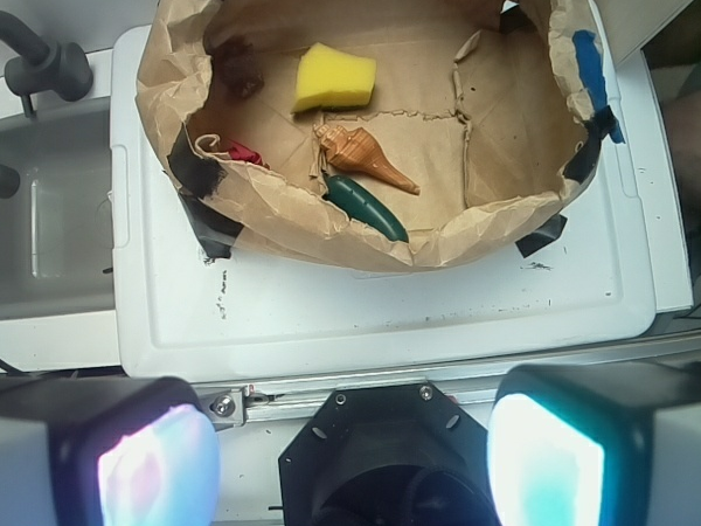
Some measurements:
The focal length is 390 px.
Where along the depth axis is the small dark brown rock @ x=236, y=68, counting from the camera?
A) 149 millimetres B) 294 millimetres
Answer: B
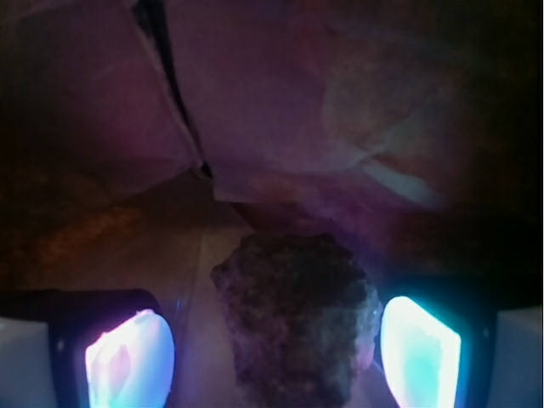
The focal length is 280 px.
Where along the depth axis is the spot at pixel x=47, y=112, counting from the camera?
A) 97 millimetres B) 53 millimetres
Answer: B
